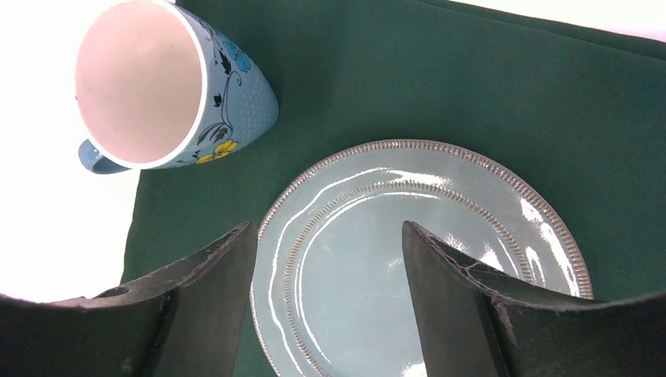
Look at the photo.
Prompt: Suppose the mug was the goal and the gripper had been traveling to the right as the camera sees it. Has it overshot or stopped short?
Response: Overshot.

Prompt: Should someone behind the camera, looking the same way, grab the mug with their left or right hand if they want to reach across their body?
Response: Right.

